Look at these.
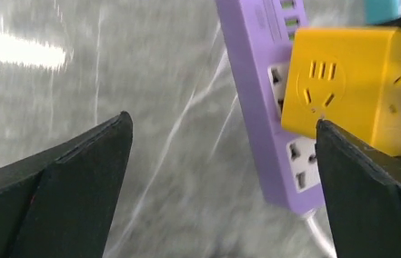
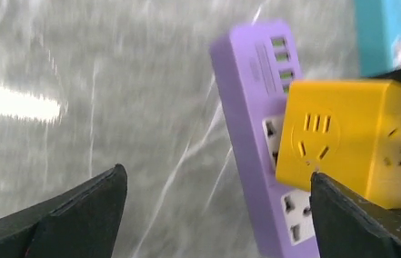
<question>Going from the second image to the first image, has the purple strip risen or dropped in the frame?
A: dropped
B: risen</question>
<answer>B</answer>
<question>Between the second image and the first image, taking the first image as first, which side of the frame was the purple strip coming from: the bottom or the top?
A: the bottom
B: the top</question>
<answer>B</answer>
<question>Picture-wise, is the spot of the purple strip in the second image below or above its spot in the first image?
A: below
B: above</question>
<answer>A</answer>
